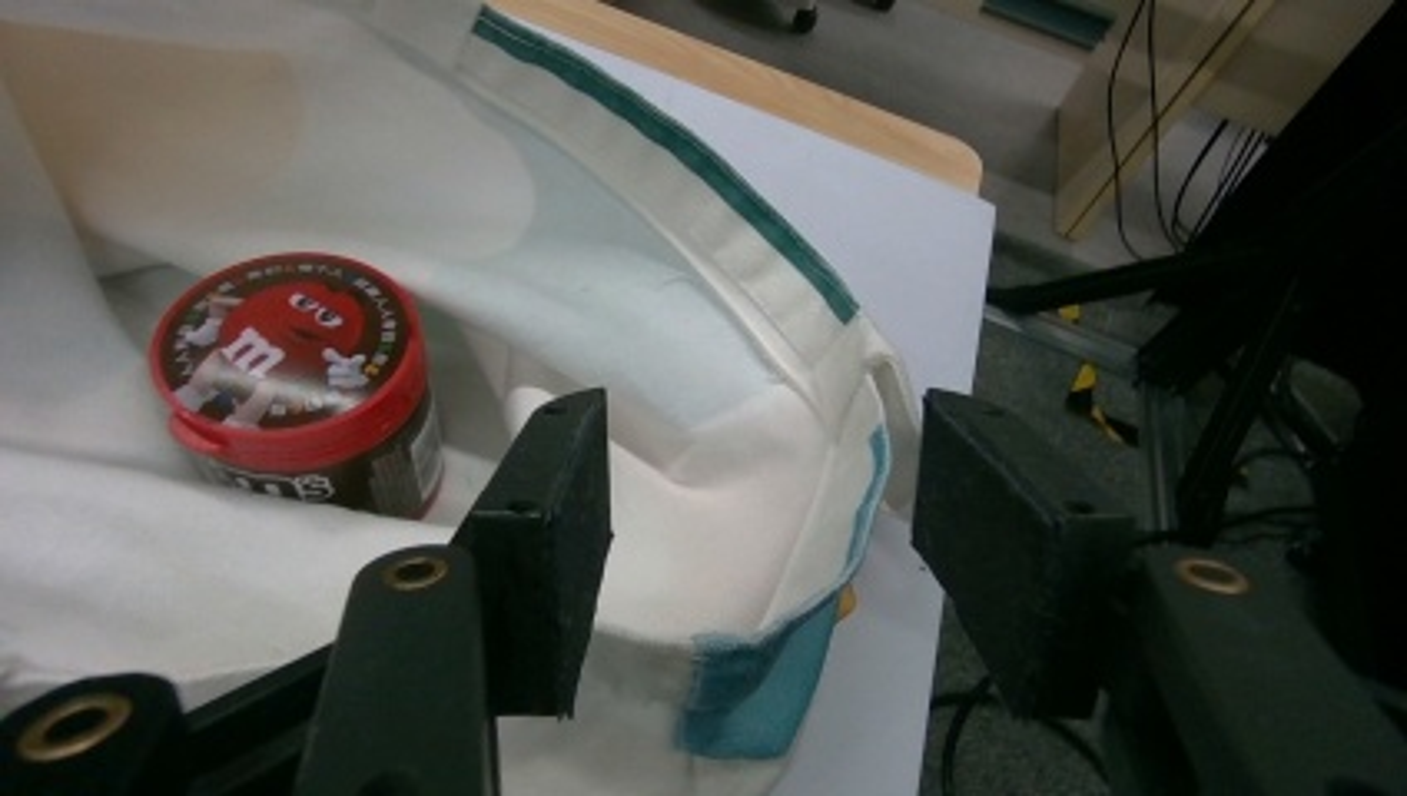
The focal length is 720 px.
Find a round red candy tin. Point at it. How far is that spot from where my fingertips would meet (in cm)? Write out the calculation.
Where the fingertips would meet: at (759, 439), depth ≈ 11.2 cm
Round red candy tin: at (290, 373), depth ≈ 18.0 cm
Ahead = object depth - fingertip depth = 18.0 - 11.2 = 6.8 cm
Right of the fingertips ≈ -11.2 cm
Down from the fingertips ≈ -1.2 cm
Straight-line distance = √(ahead² + right² + down²) = √(6.8² + (-11.2)² + (-1.2)²) = 13.2 cm
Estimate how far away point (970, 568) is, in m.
0.09
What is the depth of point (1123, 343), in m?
1.33
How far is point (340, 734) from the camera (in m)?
0.05
